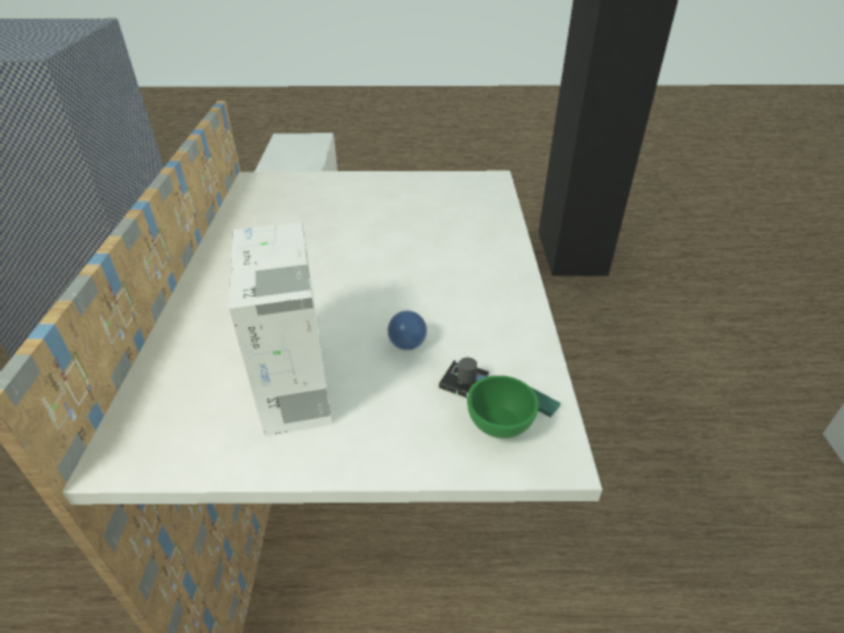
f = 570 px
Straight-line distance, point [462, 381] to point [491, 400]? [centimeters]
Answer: About 6 centimeters.
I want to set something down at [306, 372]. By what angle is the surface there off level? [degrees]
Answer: About 90 degrees.
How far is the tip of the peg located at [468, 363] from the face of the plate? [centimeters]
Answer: About 3 centimeters.
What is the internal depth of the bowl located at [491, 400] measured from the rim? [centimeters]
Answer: About 4 centimeters.
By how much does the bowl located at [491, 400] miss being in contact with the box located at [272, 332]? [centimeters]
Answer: About 20 centimeters.
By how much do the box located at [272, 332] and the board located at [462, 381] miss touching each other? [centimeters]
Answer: About 17 centimeters.
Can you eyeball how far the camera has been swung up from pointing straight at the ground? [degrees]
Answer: About 51 degrees.
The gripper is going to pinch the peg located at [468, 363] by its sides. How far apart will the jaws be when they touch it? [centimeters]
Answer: About 3 centimeters.
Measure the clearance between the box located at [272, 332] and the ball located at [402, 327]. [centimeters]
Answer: About 11 centimeters.
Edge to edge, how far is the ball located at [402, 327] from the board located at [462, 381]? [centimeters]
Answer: About 6 centimeters.
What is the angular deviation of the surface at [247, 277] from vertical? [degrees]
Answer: About 90 degrees.
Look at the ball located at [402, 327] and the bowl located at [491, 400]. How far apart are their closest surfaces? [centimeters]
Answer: About 14 centimeters.
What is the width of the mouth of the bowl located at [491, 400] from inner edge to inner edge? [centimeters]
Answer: About 9 centimeters.
